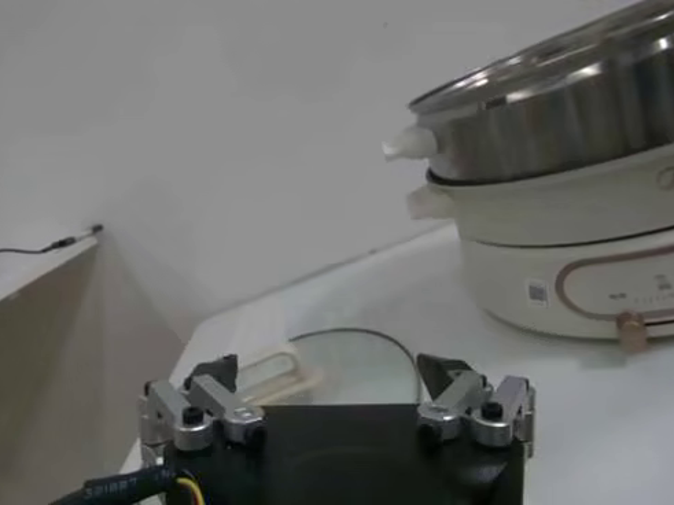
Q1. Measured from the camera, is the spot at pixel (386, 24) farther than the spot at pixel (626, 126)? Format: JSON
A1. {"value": true}

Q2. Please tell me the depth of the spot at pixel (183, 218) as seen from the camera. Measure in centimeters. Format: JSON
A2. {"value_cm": 74.5}

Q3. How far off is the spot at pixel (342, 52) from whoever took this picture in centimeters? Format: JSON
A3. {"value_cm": 67.3}

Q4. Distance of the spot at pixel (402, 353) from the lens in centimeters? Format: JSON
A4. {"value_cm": 46.0}

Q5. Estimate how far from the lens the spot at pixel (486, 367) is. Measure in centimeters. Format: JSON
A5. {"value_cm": 39.5}

